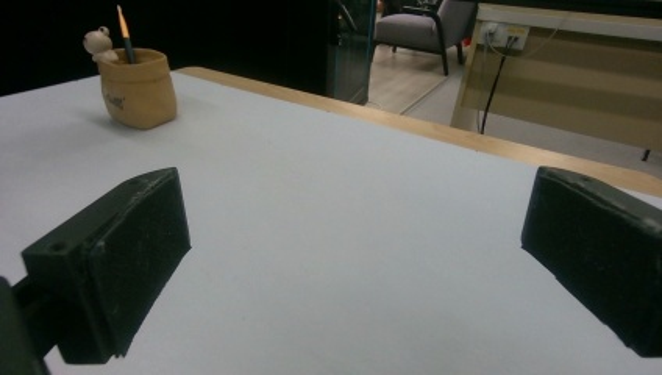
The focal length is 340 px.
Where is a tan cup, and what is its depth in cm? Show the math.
Location: (136, 83)
Edges: (104, 95), (171, 80)
Apparent size = sqrt((171 - 104)^2 + (95 - 80)^2) = 69 px
True size: about 7.6 cm
Depth = focal length * true size / apparent size = 340 * 7.6 / 69 = 37.4 cm
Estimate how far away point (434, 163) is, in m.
0.367
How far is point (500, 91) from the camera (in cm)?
141.7
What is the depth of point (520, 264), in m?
0.245
